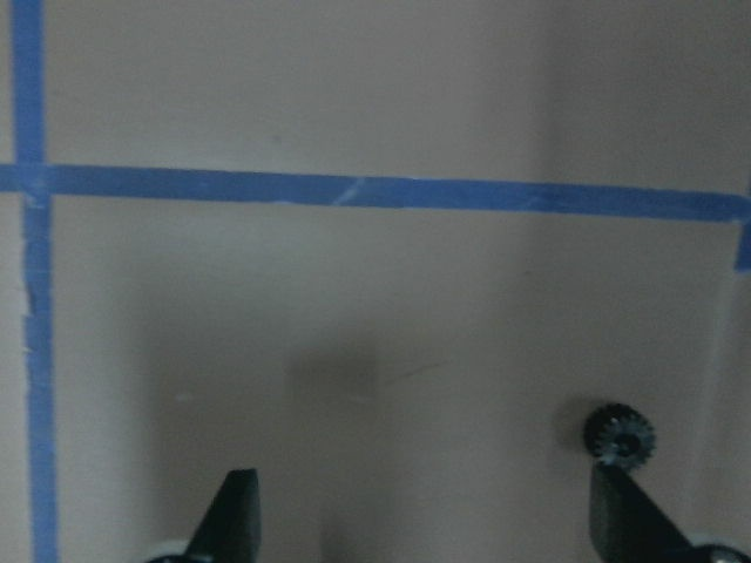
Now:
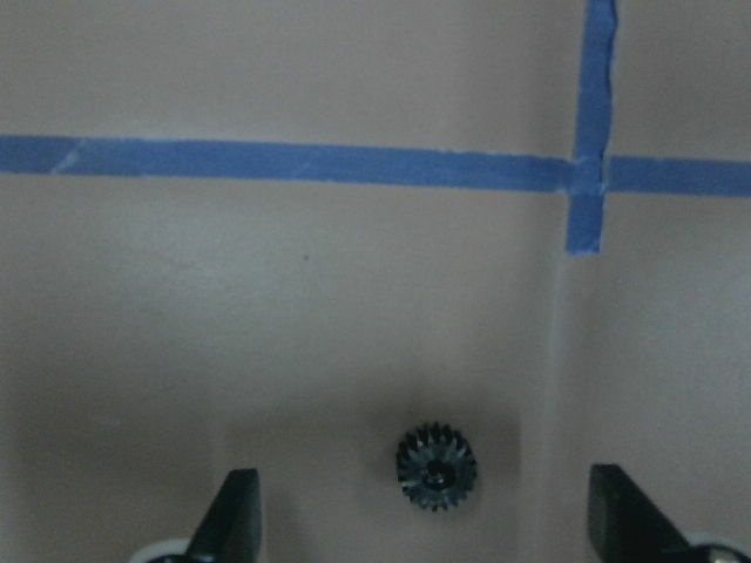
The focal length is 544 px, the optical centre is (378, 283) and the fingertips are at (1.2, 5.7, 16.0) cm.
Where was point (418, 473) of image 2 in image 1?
[610, 442]
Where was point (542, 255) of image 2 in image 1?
[715, 272]
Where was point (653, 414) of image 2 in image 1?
out of view
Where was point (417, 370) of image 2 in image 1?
[607, 361]
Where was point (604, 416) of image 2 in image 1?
out of view
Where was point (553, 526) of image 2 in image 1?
[706, 486]
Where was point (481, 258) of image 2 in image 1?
[666, 274]
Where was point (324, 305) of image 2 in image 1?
[537, 309]
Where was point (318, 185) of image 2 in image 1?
[543, 215]
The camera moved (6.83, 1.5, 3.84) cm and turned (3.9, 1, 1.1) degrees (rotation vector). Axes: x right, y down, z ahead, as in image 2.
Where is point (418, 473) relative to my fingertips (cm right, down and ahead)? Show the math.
Same point in image 1: (610, 442)
Lens distortion: small
With the camera's turn undone = (610, 442) rotated by (-3.9, -1, -1.1) degrees = (607, 477)
Shift in x = 607 − 418 = 189 px
Pixels from centre = 607 − 378 = 229 px
Depth = (focal length × move right − pixels from centre × move ahead) / shift = (544 × 6.83 − 229 × 3.84) / 189 = (3715.52 − 879.36) / 189 = 2836.16 / 189 = 15.0 cm
Right of the camera = (x − centre x) × depth / focal length = (418 − 378) × 15.0 / 544 = 1.1 cm
Down from the camera = (y − centre y) × depth / focal length = (473 − 283) × 15.0 / 544 = 5.2 cm
Offset = (right, down, depth) − fingertips = (1.1, 5.2, 15.0) − (1.2, 5.7, 16.0) = (-0.1, -0.5, -1.0) cm
Would the fingertips close on that exact spot? yes
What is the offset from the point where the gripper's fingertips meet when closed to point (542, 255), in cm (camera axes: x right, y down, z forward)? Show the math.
Same point in image 1: (715, 272)
Lens distortion: small
With the camera's turn undone = (715, 272) rotated by (-3.9, -1, -1.1) degrees = (702, 303)
Shift in x = 702 − 542 = 160 px
Pixels from centre = 702 − 378 = 324 px
Depth = (focal length × move right − pixels from centre × move ahead) / shift = (544 × 6.83 − 324 × 3.84) / 160 = (3715.52 − 1244.16) / 160 = 2471.36 / 160 = 15.4 cm
Right of the camera = (x − centre x) × depth / focal length = (542 − 378) × 15.4 / 544 = 4.6 cm
Down from the camera = (y − centre y) × depth / focal length = (255 − 283) × 15.4 / 544 = -0.8 cm
Offset = (right, down, depth) − fingertips = (4.6, -0.8, 15.4) − (1.2, 5.7, 16.0) = (3.4, -6.5, -0.6) cm
Would the fingertips close on that exact spot? no
